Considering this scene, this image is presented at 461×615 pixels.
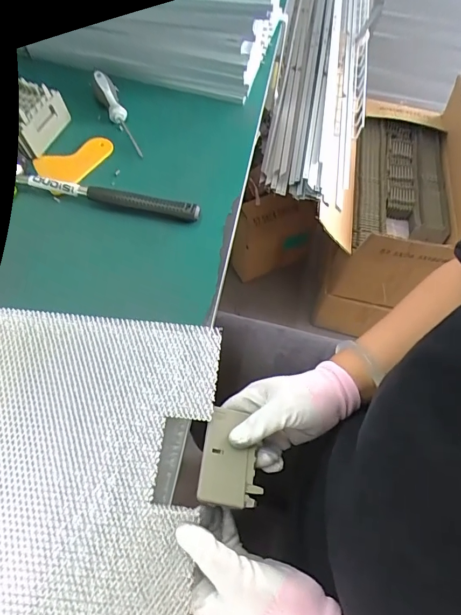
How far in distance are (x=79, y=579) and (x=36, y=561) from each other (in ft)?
0.118

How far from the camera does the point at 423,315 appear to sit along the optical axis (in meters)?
0.406

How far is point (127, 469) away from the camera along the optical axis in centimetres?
35.4

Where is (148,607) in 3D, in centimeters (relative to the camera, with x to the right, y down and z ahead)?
(-6.1, 22.4, 30.9)

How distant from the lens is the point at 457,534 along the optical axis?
20.8cm

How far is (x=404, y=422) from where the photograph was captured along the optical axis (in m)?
0.268

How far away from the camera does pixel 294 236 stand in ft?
4.080

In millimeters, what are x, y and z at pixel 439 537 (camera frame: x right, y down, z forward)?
(109, 120, 215)

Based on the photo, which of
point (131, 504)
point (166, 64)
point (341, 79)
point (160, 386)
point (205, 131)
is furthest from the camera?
point (341, 79)

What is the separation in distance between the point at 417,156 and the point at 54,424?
1109 millimetres

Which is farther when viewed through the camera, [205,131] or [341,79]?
[341,79]

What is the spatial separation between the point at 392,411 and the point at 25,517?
0.972 feet

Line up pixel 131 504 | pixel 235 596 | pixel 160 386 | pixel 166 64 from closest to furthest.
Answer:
1. pixel 235 596
2. pixel 131 504
3. pixel 160 386
4. pixel 166 64

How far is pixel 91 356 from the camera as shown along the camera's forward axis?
397 millimetres

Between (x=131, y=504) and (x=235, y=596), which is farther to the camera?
(x=131, y=504)

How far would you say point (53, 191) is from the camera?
49.3 centimetres

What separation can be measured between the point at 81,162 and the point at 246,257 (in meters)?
0.760

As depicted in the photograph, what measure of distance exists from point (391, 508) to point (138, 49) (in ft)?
2.016

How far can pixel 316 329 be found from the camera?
4.199 ft

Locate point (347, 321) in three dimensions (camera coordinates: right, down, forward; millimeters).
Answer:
(343, 40, 1210)

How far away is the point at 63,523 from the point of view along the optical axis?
1.084 feet

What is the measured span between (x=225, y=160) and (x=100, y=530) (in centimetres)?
53.0

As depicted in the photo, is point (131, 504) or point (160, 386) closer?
point (131, 504)
